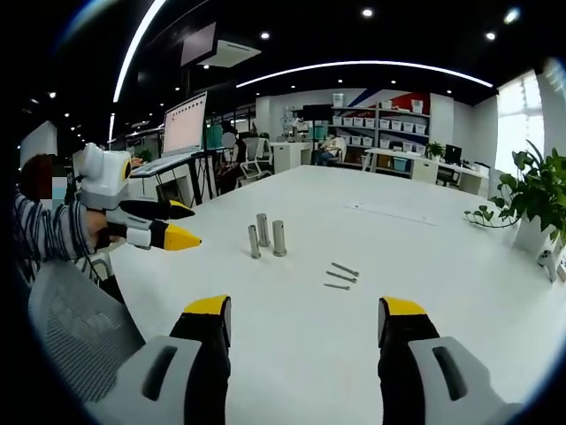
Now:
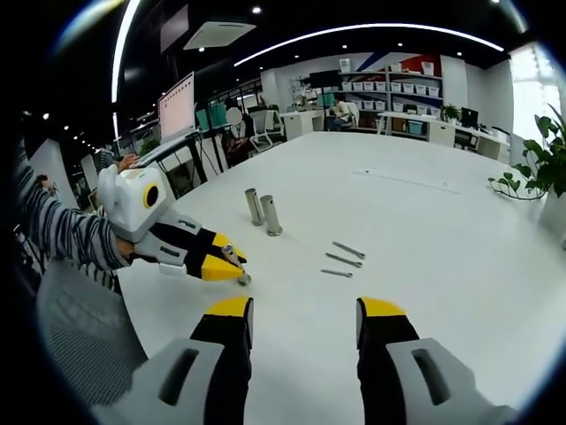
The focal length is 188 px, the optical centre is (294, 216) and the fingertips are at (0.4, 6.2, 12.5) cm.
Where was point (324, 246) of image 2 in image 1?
[324, 265]
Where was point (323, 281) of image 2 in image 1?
[325, 295]
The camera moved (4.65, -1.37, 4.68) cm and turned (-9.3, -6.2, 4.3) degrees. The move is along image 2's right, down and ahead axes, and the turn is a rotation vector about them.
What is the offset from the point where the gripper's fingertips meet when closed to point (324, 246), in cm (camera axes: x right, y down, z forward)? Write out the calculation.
Match in image 1: (324, 265)
Lens distortion: small
Without the rotation = (324, 265) rotated by (9.3, 6.2, -4.3) degrees = (347, 231)
Shift in x = 347 - 324 = 23 px
Pixels from centre = 347 - 294 = 53 px
Depth = (focal length * move right - pixels from centre * move ahead) / shift = (188 * 4.65 - 53 * 4.68) / 23 = (874.2 - 248.04) / 23 = 626.16 / 23 = 27.2 cm
Right of the camera = (x - centre x) * depth / focal length = (324 - 294) * 27.2 / 188 = 4.3 cm
Down from the camera = (y - centre y) * depth / focal length = (246 - 216) * 27.2 / 188 = 4.3 cm
From the fingertips = (right, down, depth) - fingertips = (4.3, 4.3, 27.2) - (0.4, 6.2, 12.5) = (3.9, -1.9, 14.7) cm
If I closed now, would that point be between the fingertips? no
